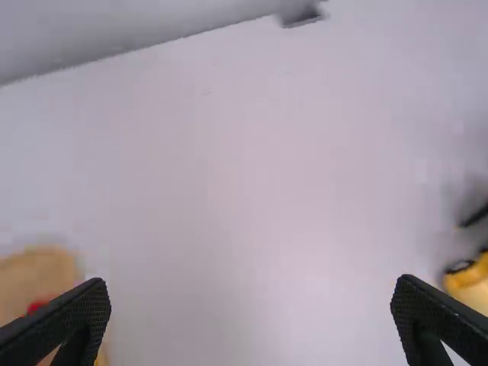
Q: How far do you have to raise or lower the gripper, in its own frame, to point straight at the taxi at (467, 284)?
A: Down 12.7 centimetres.
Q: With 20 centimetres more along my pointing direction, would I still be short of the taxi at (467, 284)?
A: No.
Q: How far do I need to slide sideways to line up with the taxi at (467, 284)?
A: Right 19.7 centimetres.
